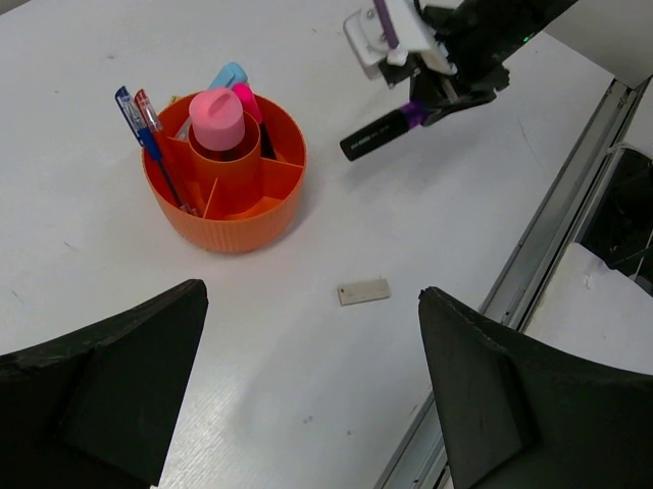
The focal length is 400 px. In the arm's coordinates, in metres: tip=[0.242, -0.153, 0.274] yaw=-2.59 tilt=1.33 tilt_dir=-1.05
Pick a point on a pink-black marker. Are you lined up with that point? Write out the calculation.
Pink-black marker: at (248, 99)
Where the gripper would land, going straight down: (283, 382)
Offset right in the picture ≈ -0.048 m
Offset up in the picture ≈ 0.217 m
Picture right, in the arm's axes = (cos(yaw), sin(yaw)) = (cos(-2.59), sin(-2.59)) = (-0.852, -0.524)
Picture up, in the arm's axes = (-sin(yaw), cos(yaw)) = (0.524, -0.852)
Move = offset right × picture right + offset up × picture up = -0.048 × (-0.852, -0.524) + 0.217 × (0.524, -0.852) = (0.155, -0.160) m
New position = tip + move = (0.242, -0.153) + (0.155, -0.160) = (0.397, -0.313) m
Length of the move = √(0.155² + (-0.160)²) = 0.223 m
Lined up (within 0.02 m)? 0.223 ≥ 0.02, so no
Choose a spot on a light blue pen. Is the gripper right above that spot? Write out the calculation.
Light blue pen: at (232, 75)
Where the gripper would land, going straight down: (283, 382)
Offset right in the picture ≈ -0.064 m
Offset up in the picture ≈ 0.239 m
Picture right, in the arm's axes = (cos(yaw), sin(yaw)) = (cos(-2.59), sin(-2.59)) = (-0.852, -0.524)
Picture up, in the arm's axes = (-sin(yaw), cos(yaw)) = (0.524, -0.852)
Move = offset right × picture right + offset up × picture up = -0.064 × (-0.852, -0.524) + 0.239 × (0.524, -0.852) = (0.180, -0.170) m
New position = tip + move = (0.242, -0.153) + (0.180, -0.170) = (0.422, -0.323) m
Length of the move = √(0.180² + (-0.170)²) = 0.248 m
Lined up (within 0.02 m)? 0.248 ≥ 0.02, so no
